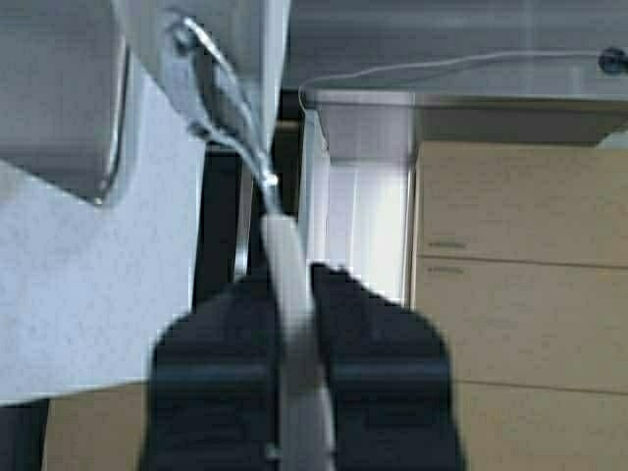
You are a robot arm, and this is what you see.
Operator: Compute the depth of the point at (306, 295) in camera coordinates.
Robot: Approximately 12.0cm.
